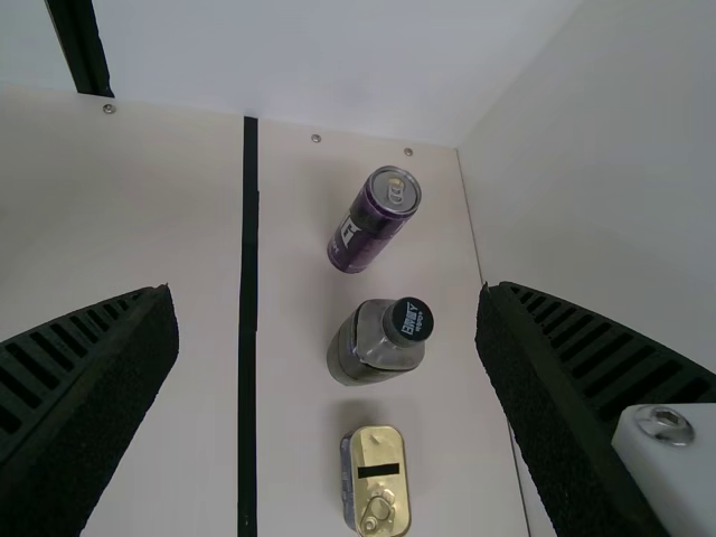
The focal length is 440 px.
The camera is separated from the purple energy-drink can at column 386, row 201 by 41.8 centimetres.
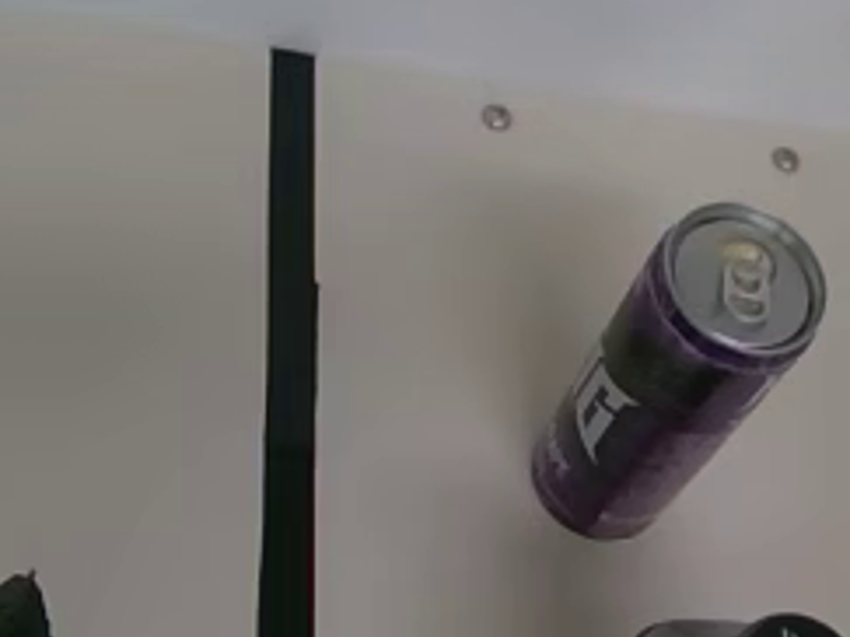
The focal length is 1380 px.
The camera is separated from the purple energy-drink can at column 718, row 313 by 41.8 centimetres.
